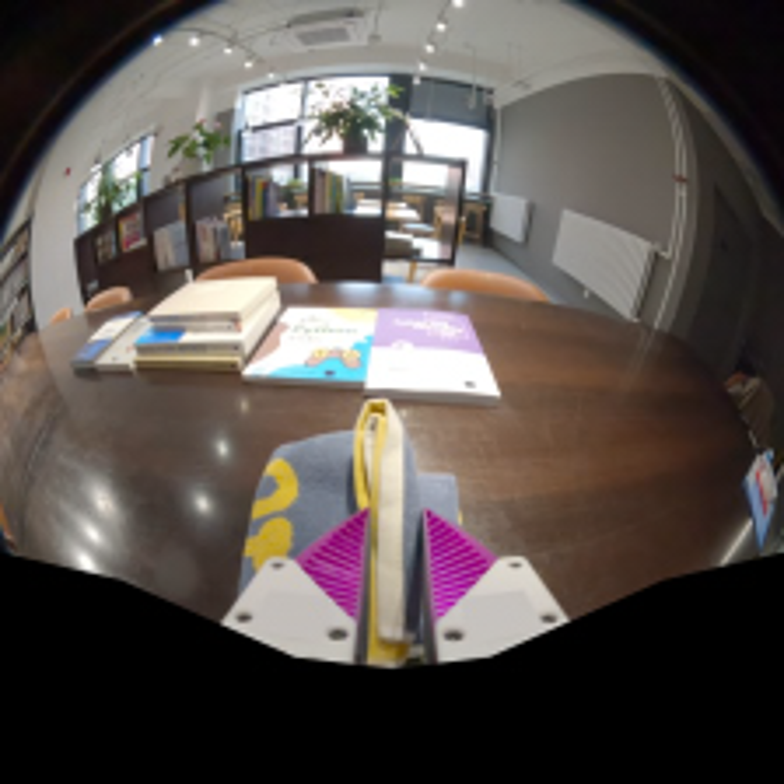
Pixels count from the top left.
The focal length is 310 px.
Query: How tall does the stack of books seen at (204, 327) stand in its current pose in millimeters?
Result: about 90 mm
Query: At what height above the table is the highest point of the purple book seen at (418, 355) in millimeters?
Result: about 19 mm
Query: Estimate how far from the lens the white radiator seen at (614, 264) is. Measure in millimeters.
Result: about 1911 mm
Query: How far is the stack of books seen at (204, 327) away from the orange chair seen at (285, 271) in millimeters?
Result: about 442 mm
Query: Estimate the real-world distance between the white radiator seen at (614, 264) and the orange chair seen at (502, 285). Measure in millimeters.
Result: about 2065 mm
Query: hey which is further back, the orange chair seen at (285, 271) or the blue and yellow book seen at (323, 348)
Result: the orange chair
